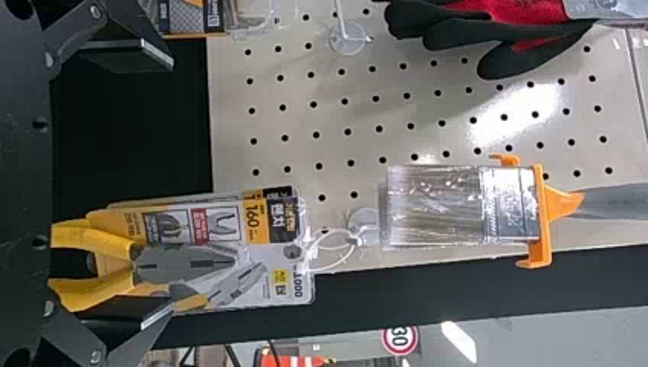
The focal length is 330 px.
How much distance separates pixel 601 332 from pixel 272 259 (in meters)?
3.117

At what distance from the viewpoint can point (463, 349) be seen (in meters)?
2.598

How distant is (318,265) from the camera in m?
0.299

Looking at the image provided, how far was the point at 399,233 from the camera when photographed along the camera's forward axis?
206 mm

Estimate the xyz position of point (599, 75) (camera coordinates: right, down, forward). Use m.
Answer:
(0.254, -0.100, 0.308)

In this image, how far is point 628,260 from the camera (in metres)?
0.317

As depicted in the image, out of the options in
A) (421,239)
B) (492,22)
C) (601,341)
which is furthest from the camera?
(601,341)

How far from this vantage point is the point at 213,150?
0.309 m

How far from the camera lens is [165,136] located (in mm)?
317

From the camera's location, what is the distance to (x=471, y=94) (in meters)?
0.309

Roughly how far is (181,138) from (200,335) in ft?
0.628

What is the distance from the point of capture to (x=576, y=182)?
0.983 ft

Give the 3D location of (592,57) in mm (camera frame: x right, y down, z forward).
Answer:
(248, -118, 310)

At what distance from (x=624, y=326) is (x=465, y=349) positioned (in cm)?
110.6

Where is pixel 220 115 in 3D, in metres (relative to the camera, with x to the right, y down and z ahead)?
(-0.102, -0.063, 0.312)

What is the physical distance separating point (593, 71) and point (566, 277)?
19.8cm

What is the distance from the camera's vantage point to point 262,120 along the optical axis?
31.1 centimetres

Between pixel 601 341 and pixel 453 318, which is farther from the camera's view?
pixel 601 341

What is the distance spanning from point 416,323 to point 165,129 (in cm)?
30.5

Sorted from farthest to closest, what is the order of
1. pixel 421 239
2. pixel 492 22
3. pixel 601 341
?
pixel 601 341
pixel 492 22
pixel 421 239

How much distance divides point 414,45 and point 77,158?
0.341 m

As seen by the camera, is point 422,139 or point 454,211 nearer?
point 454,211

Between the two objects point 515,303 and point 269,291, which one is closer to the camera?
point 269,291
